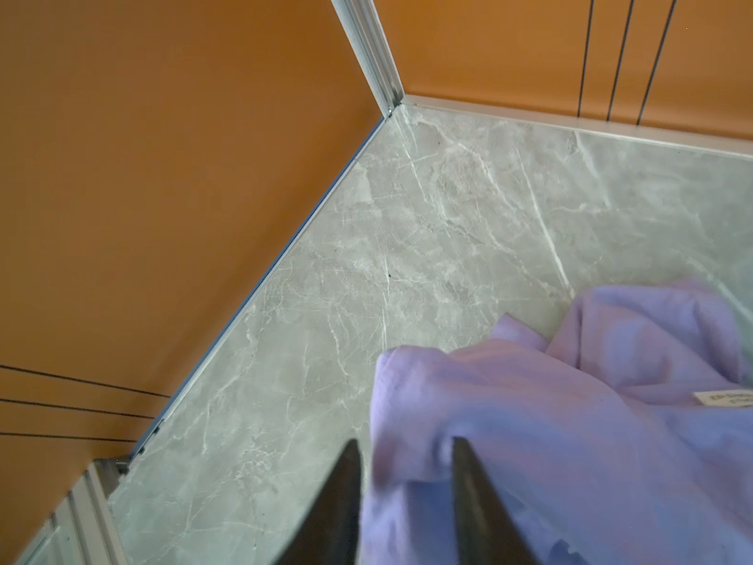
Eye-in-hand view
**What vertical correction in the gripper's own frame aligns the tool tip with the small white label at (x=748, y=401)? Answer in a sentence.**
The TCP, moving up or down in the end effector's frame to center on the small white label at (x=748, y=401), needs to go 2.4 inches down.

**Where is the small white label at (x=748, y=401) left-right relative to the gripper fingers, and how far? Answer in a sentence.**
The lateral offset of the small white label at (x=748, y=401) from the gripper fingertips is 8.1 inches to the right.

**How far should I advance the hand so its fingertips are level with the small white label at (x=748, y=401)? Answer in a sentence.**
Only counting the approach direction, the small white label at (x=748, y=401) is forward of the fingertip plane by 2.9 inches.

